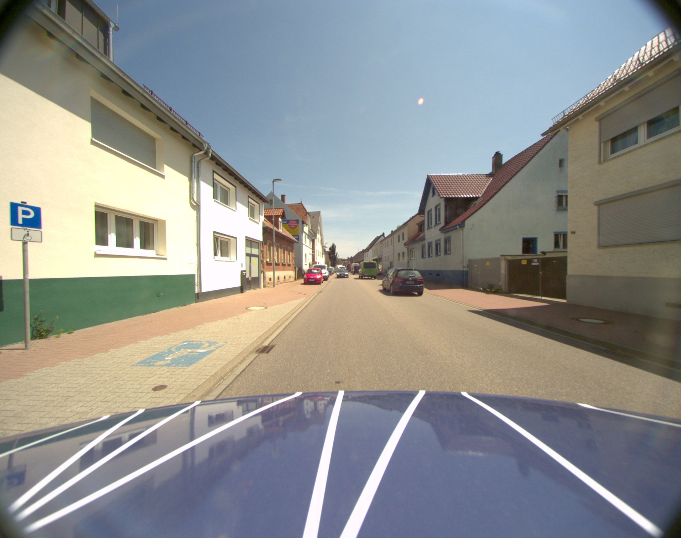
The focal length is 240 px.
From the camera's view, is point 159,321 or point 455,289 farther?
point 455,289

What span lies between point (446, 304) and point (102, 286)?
11857 millimetres

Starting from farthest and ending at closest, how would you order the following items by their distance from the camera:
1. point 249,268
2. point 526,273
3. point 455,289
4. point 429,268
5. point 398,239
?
point 398,239, point 429,268, point 455,289, point 249,268, point 526,273

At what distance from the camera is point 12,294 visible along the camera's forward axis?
4.50 m

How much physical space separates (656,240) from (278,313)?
11.2 m

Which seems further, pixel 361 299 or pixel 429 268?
pixel 429 268

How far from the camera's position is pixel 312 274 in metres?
22.1

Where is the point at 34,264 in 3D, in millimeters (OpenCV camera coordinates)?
(-6203, -144, 4817)

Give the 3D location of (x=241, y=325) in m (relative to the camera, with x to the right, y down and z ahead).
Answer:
(-2.93, 1.57, 6.95)

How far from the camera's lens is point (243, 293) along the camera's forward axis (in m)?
13.9

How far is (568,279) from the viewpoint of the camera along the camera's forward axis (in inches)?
349

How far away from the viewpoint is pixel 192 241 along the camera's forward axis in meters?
9.45

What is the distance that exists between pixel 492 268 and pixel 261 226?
14.9 metres

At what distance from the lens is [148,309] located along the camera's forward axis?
7404 millimetres

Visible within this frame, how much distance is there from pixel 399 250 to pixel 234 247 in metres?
26.2

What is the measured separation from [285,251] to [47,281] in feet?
62.4

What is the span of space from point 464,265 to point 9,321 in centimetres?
1892

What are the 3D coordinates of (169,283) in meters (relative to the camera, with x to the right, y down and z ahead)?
(-5.96, 0.41, 8.26)

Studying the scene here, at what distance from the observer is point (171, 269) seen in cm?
839

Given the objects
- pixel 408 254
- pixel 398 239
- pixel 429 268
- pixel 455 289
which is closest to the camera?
pixel 455 289

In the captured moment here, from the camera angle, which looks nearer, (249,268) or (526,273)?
(526,273)

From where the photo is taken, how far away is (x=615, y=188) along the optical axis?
7.28 m

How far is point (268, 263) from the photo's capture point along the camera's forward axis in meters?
18.8
